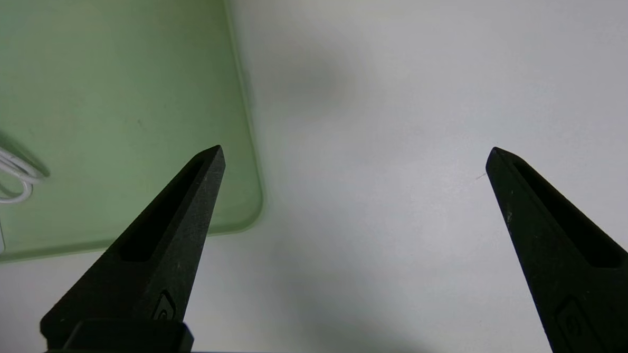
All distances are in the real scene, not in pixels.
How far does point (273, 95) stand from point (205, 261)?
0.584 feet

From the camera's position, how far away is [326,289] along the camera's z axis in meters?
0.337

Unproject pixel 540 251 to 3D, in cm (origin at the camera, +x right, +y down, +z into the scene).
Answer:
(5.3, 1.8, 7.8)

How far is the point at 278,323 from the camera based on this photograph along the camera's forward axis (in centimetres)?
35.1

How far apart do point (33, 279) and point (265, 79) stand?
331mm

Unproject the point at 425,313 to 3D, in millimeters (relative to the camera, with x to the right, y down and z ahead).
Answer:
(108, 133, 330)

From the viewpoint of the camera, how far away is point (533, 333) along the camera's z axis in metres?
0.322

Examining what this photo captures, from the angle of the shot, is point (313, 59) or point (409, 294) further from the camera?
point (409, 294)

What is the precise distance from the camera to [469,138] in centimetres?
29.5

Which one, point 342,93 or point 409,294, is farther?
point 409,294

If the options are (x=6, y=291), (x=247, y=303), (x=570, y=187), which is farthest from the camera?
(x=6, y=291)

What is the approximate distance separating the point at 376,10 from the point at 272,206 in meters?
0.196

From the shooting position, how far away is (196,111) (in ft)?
1.036

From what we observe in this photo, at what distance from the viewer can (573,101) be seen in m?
0.279

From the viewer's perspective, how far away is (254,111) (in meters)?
0.312

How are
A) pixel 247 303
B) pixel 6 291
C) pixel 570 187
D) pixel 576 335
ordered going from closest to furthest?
1. pixel 576 335
2. pixel 570 187
3. pixel 247 303
4. pixel 6 291

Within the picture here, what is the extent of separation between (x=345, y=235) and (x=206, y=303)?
0.162 m

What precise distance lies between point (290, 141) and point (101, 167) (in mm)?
188

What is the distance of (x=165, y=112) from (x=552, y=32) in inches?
13.43

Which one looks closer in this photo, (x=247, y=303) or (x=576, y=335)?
(x=576, y=335)

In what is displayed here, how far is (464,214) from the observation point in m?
0.307

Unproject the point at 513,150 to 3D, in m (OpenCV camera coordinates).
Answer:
(0.175, -0.023, 0.292)

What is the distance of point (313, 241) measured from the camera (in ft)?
1.080
